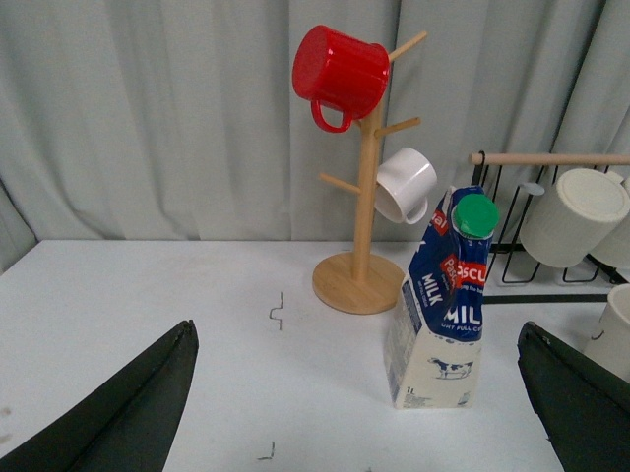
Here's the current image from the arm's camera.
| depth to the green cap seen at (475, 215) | 0.265 m |
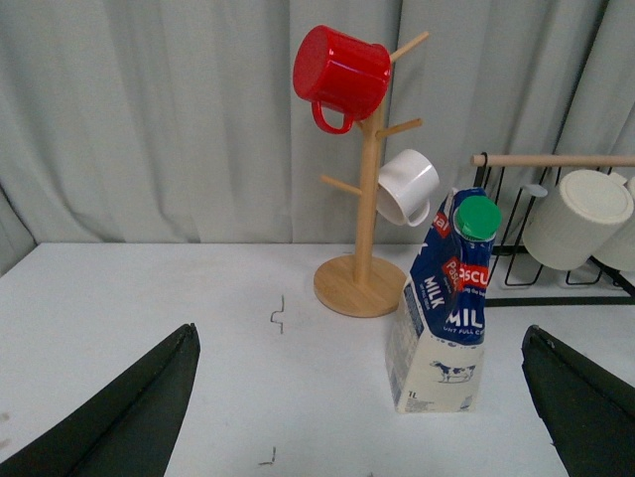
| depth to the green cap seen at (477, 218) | 0.266 m |
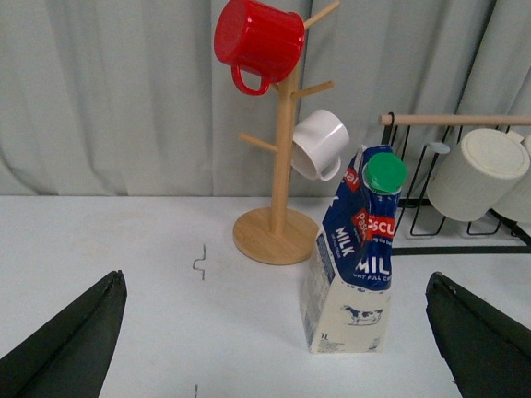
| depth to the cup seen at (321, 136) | 0.448 m |
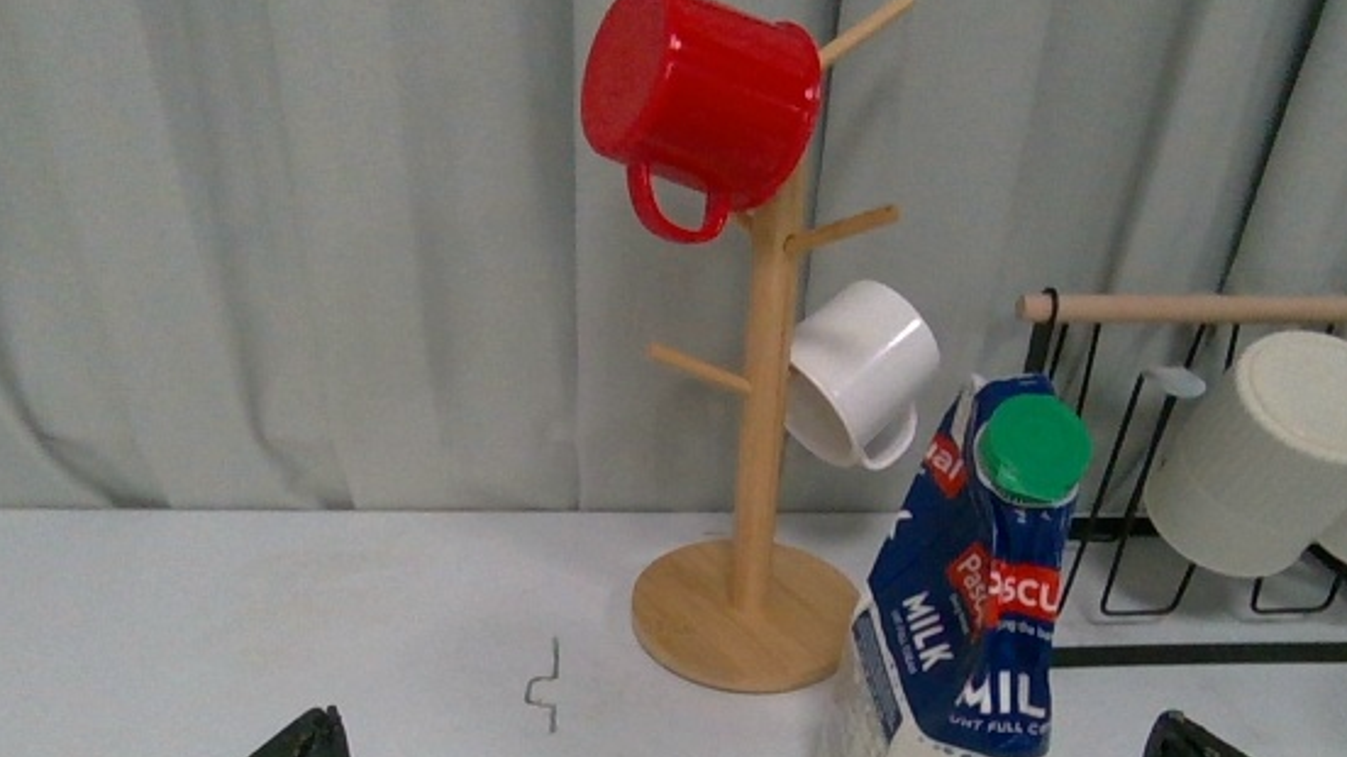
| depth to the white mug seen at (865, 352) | 0.448 m |
